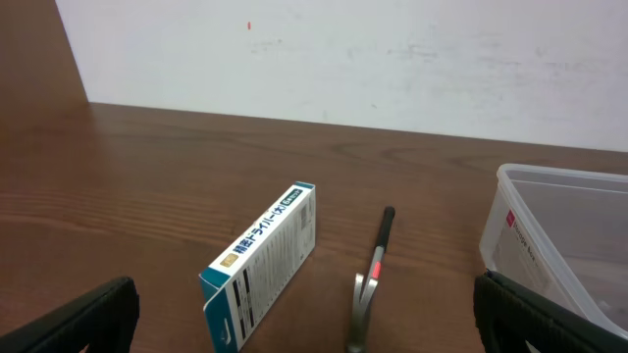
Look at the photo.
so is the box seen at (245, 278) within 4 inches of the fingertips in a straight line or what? No
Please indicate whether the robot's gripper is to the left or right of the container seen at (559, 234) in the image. Left
